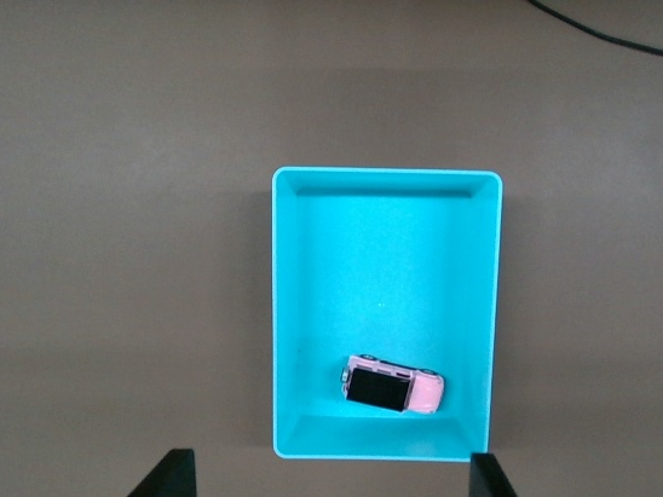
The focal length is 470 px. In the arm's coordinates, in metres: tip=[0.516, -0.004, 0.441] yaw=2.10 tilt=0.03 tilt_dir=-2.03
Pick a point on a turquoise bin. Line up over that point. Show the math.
Turquoise bin: pixel (386, 253)
Spot straight below the gripper: (360, 307)
Offset right in the picture ≈ 0.034 m
Offset up in the picture ≈ 0.068 m
Picture right, in the arm's axes = (cos(yaw), sin(yaw)) = (cos(2.10), sin(2.10)) = (-0.505, 0.863)
Picture up, in the arm's axes = (-sin(yaw), cos(yaw)) = (-0.863, -0.505)
Move = offset right × picture right + offset up × picture up = 0.034 × (-0.505, 0.863) + 0.068 × (-0.863, -0.505) = (-0.076, -0.005) m
Goal = tip + move = (0.516, -0.004) + (-0.076, -0.005) = (0.440, -0.009) m
Length of the move = √((-0.076)² + (-0.005)²) = 0.076 m
Already lined up (within 0.02 m)? 0.076 ≥ 0.02, so no
